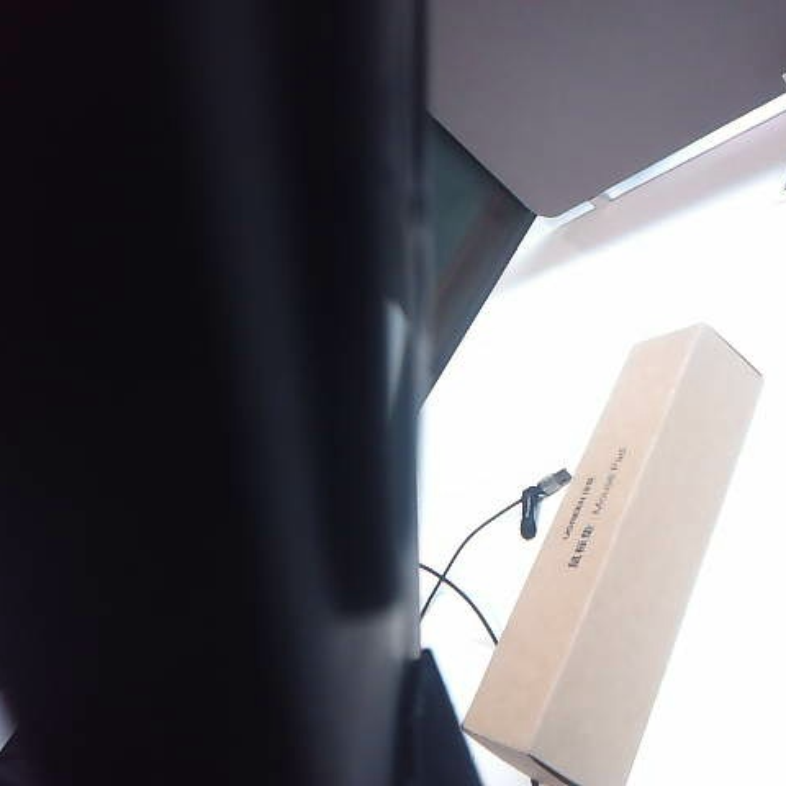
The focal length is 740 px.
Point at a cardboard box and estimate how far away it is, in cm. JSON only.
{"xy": [567, 691], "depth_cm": 39.2}
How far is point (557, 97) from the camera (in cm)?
84.1
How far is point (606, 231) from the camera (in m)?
0.920
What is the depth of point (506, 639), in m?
0.447
